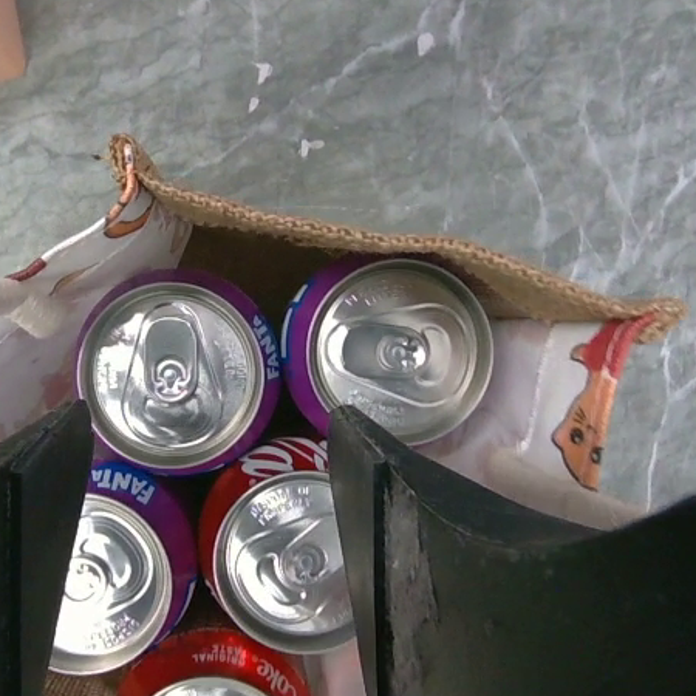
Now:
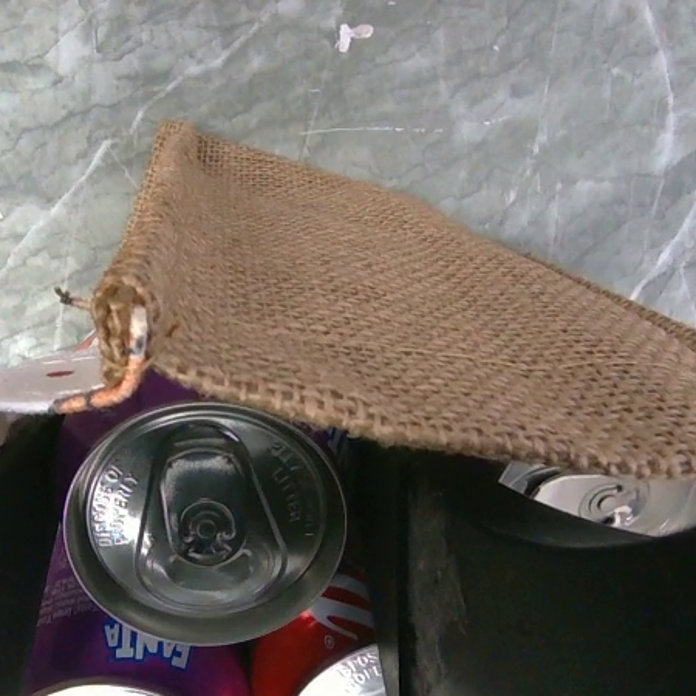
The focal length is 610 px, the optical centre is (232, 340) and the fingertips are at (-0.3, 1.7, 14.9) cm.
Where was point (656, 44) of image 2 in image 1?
[523, 160]
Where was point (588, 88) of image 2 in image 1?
[479, 187]
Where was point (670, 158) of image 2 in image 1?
[547, 238]
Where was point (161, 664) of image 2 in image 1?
[129, 497]
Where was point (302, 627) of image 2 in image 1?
[235, 475]
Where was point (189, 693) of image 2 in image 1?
[148, 518]
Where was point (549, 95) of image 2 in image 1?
[451, 190]
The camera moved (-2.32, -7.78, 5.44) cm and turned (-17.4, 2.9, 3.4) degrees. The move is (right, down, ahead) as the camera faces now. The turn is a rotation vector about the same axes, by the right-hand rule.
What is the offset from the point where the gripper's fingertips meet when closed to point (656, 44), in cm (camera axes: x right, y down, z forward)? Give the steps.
In image 1: (523, 160)
Lens distortion: small
With the camera's turn undone = (523, 160) rotated by (17.4, -2.9, -3.4) degrees = (509, -81)
Parallax in x = 509 - 656 = -147 px
Pixels from centre = 509 - 232 = 277 px
Depth = (focal length × move right - pixels from centre × move ahead) / parallax = (610 × (-2.32) - 277 × 5.44) / (-147) = (-1415.2 - 1506.88) / (-147) = -2922.08 / (-147) = 19.9 cm
Right of the camera ≈ 14.0 cm
Down from the camera ≈ -9.8 cm
From the fingertips = (right, down, depth) - fingertips = (14.0, -9.8, 19.9) - (-0.3, 1.7, 14.9) = (14.3, -11.5, 5.0) cm
Between the fingers? no
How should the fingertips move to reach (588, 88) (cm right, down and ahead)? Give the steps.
In image 1: (479, 187)
Lens distortion: small
With the camera's turn undone = (479, 187) rotated by (17.4, -2.9, -3.4) degrees = (459, -44)
Parallax in y = -44 - 88 = -132 px
Pixels from centre = -44 - 340 = -384 px
Depth = (focal length × move down - pixels from centre × move ahead) / parallax = (610 × (-7.78) - (-384) × 5.44) / (-132) = (-4745.8 - (-2088.96)) / (-132) = -2656.84 / (-132) = 20.1 cm
Right of the camera = (x - centre x) × depth / focal length = (588 - 232) × 20.1 / 610 = 11.7 cm
Down from the camera = (y - centre y) × depth / focal length = (88 - 340) × 20.1 / 610 = -8.3 cm
From the fingertips = (right, down, depth) - fingertips = (11.7, -8.3, 20.1) - (-0.3, 1.7, 14.9) = (12.0, -10.0, 5.2) cm
Between the fingers? no
